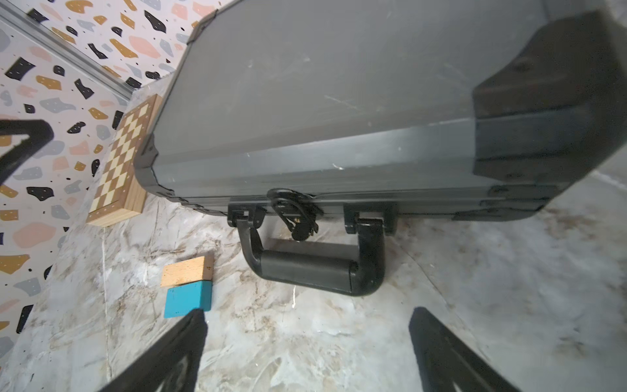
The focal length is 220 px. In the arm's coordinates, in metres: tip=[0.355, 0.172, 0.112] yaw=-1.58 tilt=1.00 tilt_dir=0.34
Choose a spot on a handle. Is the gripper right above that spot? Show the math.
Handle: pixel (347, 276)
Where the gripper would land: (368, 315)
Error right in the image ≈ -0.007 m
Error up in the image ≈ 0.025 m
Image right, in the arm's axes = (cos(yaw), sin(yaw)) = (cos(-1.58), sin(-1.58)) = (-0.009, -1.000)
Image up, in the arm's axes = (-sin(yaw), cos(yaw)) = (1.000, -0.009)
Move = error right × image right + error up × image up = -0.007 × (-0.009, -1.000) + 0.025 × (1.000, -0.009) = (0.025, 0.007) m
New position = tip + move = (0.355, 0.172) + (0.025, 0.007) = (0.380, 0.179) m
Length of the move = √(0.025² + 0.007²) = 0.026 m
Lined up (within 0.02 m)? 0.026 ≥ 0.02, so no
